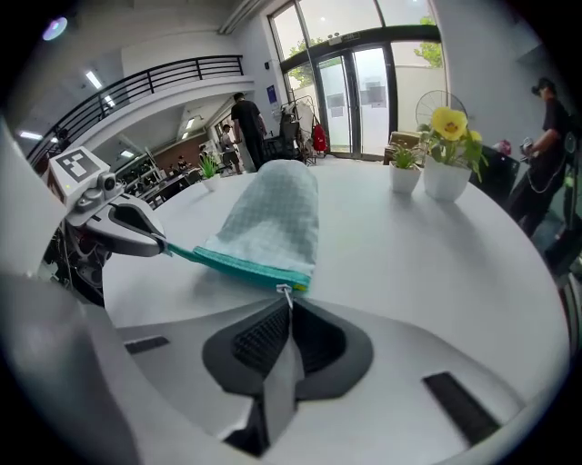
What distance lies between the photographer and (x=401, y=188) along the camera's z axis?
20.0 centimetres

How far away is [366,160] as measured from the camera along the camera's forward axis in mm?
2593

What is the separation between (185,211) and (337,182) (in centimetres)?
43.2

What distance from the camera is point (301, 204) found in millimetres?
152

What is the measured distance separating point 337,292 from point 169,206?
66.8 centimetres

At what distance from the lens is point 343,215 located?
18.8 centimetres

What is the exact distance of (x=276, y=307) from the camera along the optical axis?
89mm

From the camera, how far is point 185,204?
40.3cm

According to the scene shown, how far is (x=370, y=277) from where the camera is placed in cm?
11.1

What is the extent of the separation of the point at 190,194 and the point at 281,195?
53.1 cm

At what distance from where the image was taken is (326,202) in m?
0.22

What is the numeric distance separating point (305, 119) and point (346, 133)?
95.9 centimetres

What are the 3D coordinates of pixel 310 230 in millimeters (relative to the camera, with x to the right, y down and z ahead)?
(20, 1, 138)

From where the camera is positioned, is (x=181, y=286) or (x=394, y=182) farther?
(x=394, y=182)

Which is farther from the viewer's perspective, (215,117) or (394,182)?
(215,117)

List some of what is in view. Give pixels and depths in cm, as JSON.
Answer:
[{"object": "teal zipper", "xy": [241, 264], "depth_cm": 12.2}]

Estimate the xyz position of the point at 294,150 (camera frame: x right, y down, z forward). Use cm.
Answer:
(7.0, -161.1, 257.7)

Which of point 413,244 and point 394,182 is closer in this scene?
point 413,244
